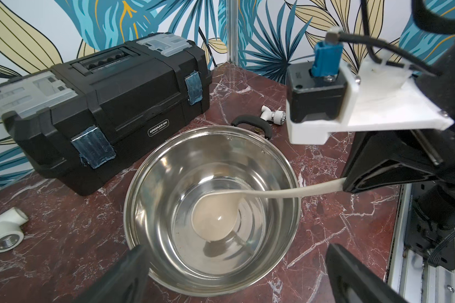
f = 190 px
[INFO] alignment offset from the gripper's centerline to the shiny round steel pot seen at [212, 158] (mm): left by 52, down by 113
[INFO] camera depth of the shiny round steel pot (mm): 398
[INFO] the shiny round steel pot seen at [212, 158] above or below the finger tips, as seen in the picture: above
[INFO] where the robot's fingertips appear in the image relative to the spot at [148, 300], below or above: above
